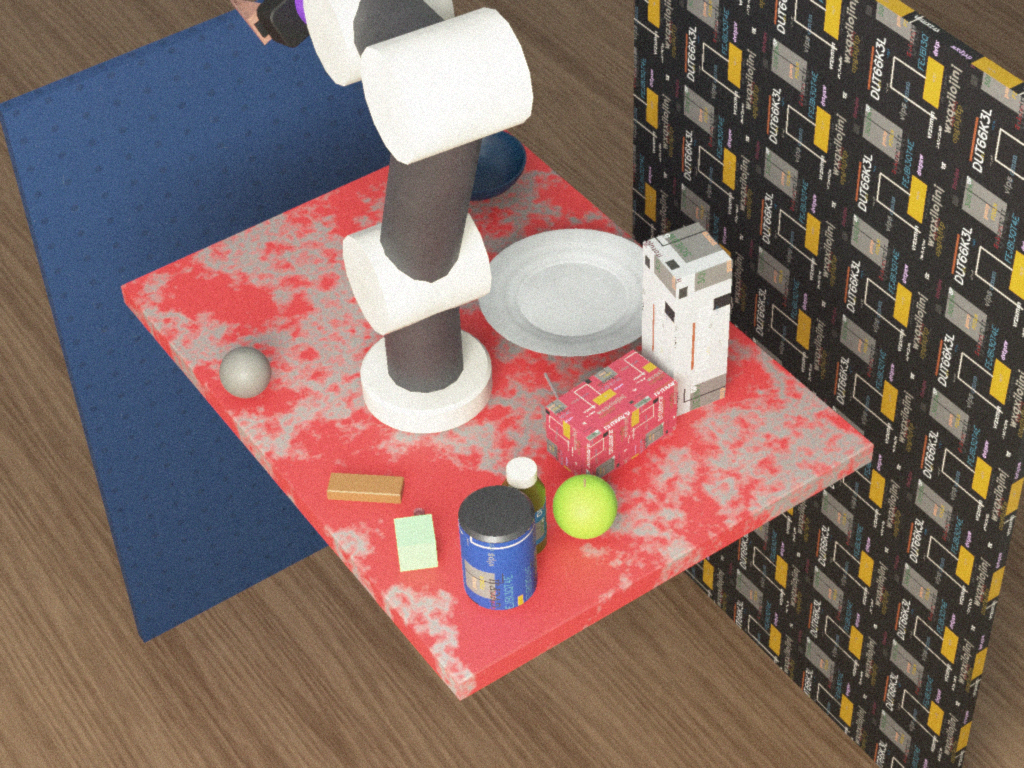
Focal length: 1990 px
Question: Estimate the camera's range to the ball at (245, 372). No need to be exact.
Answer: 2.2 m

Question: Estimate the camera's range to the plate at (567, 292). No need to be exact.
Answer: 2.3 m

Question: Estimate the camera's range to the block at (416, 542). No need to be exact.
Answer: 2.0 m

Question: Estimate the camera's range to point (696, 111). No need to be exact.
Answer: 2.6 m

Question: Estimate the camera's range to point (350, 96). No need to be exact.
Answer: 2.7 m

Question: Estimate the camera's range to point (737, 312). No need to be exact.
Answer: 2.7 m

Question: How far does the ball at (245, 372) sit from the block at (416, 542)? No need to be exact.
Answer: 0.3 m

